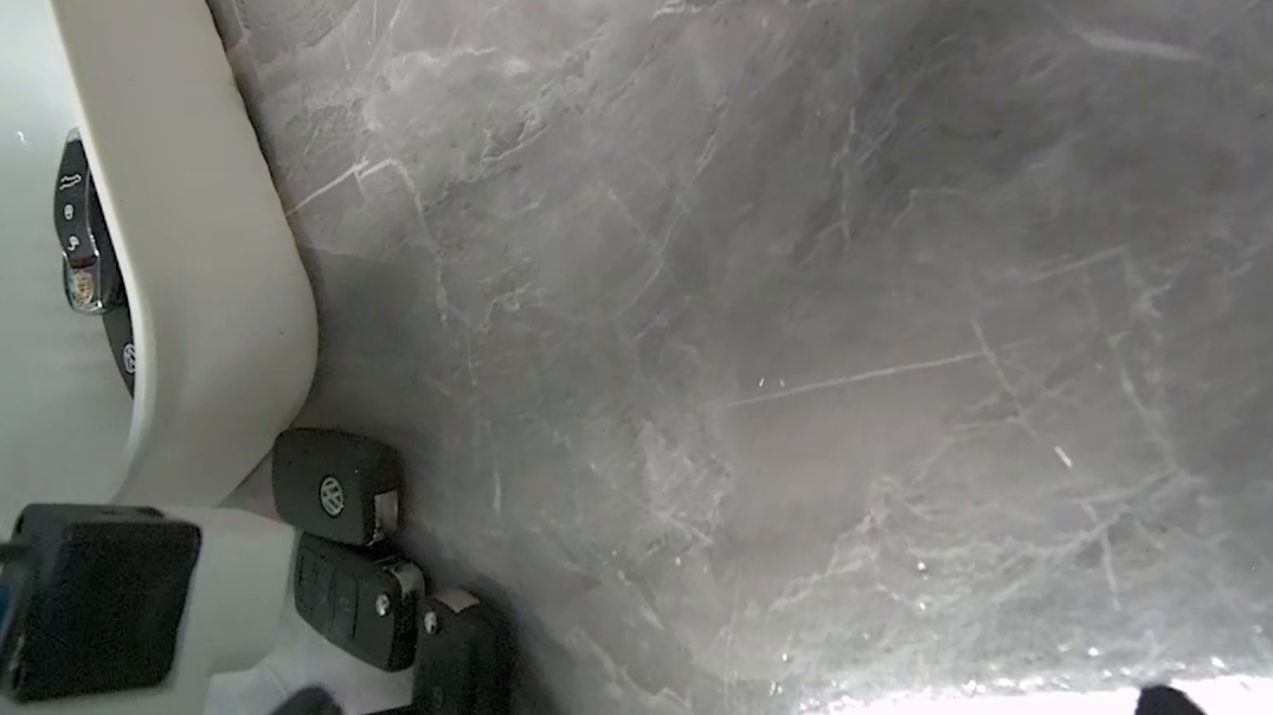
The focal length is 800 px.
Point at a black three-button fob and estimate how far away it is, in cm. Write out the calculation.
Pixel: (358, 594)
Opposite edges: (345, 650), (367, 553)
Size in the image = √((367 − 345)² + (650 − 553)²) = 99 px
Physical size ≈ 3.4 cm
Distance = focal length × physical size ÷ size in the image = 800 × 3.4 ÷ 99 = 27.5 cm
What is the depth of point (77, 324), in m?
0.364
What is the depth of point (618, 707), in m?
0.225
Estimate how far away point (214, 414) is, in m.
0.263
